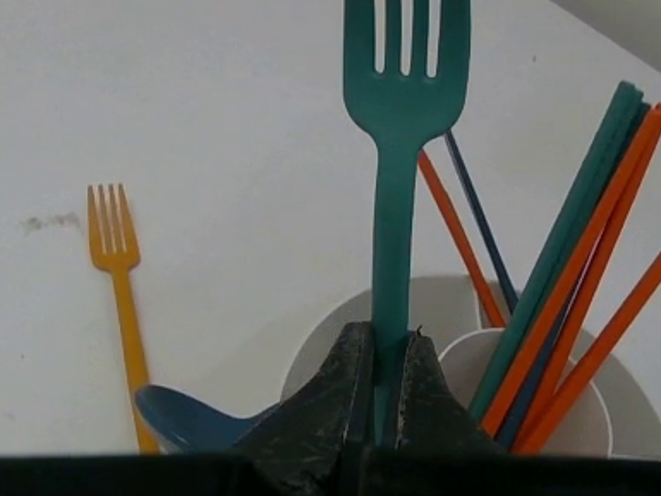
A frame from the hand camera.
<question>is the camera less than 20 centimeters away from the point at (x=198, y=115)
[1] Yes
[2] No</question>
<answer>[2]</answer>
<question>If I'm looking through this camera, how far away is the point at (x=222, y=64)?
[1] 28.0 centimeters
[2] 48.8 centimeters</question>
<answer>[2]</answer>
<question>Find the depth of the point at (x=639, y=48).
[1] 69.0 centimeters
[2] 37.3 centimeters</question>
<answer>[1]</answer>
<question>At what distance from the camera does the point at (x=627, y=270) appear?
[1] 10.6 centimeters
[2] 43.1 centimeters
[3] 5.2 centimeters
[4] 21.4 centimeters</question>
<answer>[2]</answer>
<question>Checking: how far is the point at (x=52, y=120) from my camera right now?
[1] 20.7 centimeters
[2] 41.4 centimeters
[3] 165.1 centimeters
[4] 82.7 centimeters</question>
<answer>[2]</answer>
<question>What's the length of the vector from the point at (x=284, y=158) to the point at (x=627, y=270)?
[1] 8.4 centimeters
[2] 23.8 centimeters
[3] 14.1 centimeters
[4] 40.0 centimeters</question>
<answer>[2]</answer>
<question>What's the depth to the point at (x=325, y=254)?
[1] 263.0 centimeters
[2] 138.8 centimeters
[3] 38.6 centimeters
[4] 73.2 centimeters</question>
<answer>[3]</answer>
